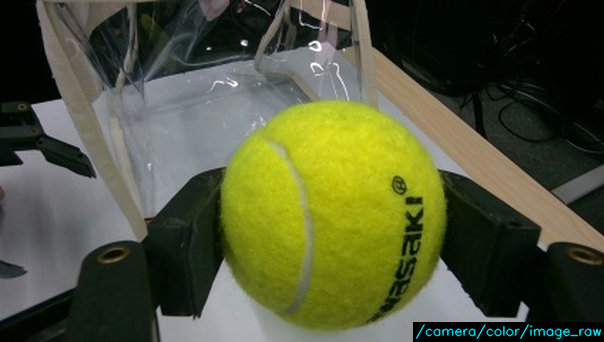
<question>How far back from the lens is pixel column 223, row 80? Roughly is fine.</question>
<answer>433 mm.</answer>
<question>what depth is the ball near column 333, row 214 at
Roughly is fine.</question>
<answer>68 mm.</answer>
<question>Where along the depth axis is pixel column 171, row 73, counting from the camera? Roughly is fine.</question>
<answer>400 mm.</answer>
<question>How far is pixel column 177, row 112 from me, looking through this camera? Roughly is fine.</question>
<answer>397 mm.</answer>
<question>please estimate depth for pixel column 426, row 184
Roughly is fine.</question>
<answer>76 mm.</answer>
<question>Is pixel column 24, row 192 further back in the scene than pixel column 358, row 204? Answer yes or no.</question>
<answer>Yes.</answer>
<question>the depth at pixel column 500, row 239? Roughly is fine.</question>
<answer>67 mm.</answer>
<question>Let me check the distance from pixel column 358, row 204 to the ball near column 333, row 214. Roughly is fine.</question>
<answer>6 mm.</answer>
